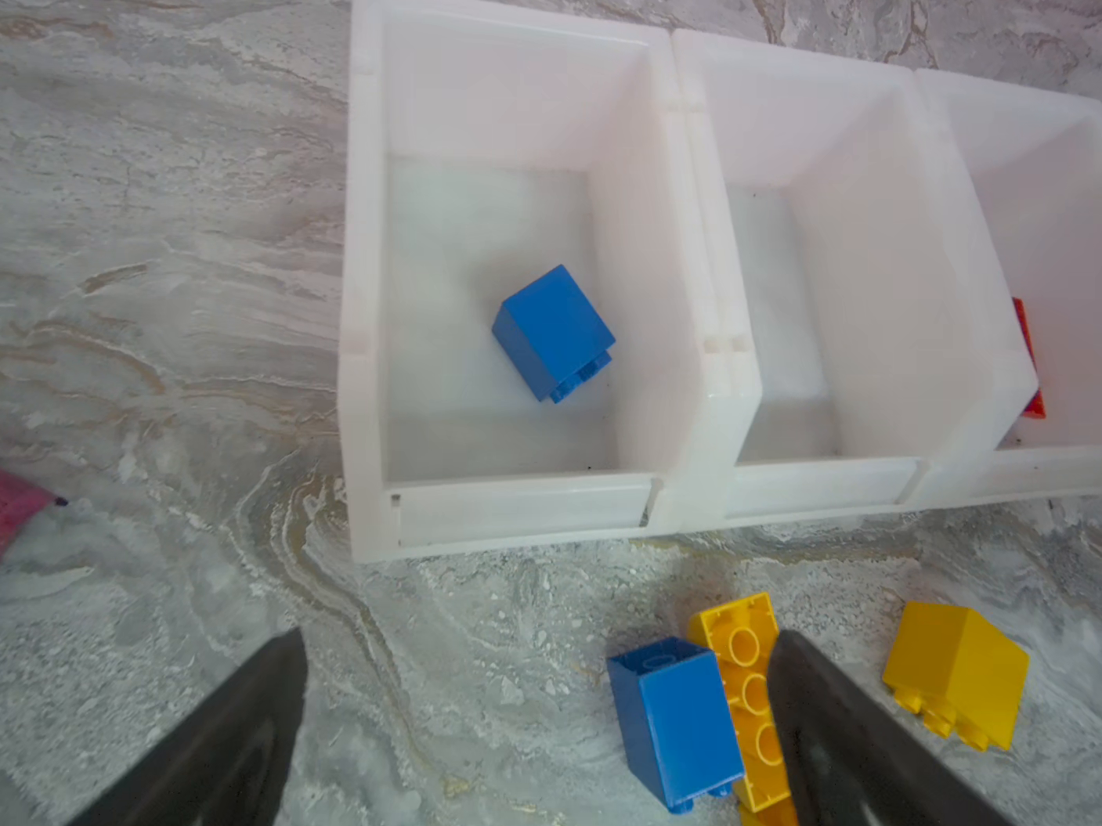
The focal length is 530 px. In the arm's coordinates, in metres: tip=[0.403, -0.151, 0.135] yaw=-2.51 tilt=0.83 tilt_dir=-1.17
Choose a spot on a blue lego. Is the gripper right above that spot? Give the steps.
Blue lego: at (554, 331)
Where the gripper would land: (460, 602)
Error right in the picture ≈ 0.029 m
Error up in the picture ≈ 0.095 m
Picture right, in the arm's axes = (cos(yaw), sin(yaw)) = (cos(-2.51), sin(-2.51)) = (-0.807, -0.590)
Picture up, in the arm's axes = (-sin(yaw), cos(yaw)) = (0.590, -0.807)
Move = error right × picture right + error up × picture up = 0.029 × (-0.807, -0.590) + 0.095 × (0.590, -0.807) = (0.033, -0.094) m
Goal = tip + move = (0.403, -0.151) + (0.033, -0.094) = (0.436, -0.245) m
Distance to move = √(0.033² + (-0.094)²) = 0.100 m
Lined up (within 0.02 m)? 0.100 ≥ 0.02, so no
